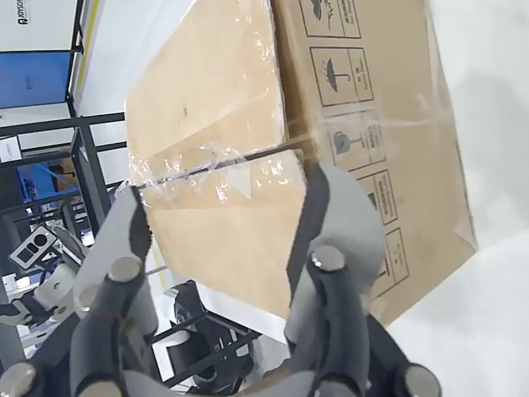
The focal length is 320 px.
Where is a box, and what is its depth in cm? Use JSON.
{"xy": [305, 53], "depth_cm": 16.9}
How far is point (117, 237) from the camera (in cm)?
9.8
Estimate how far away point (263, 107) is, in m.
0.18
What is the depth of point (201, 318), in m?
1.52
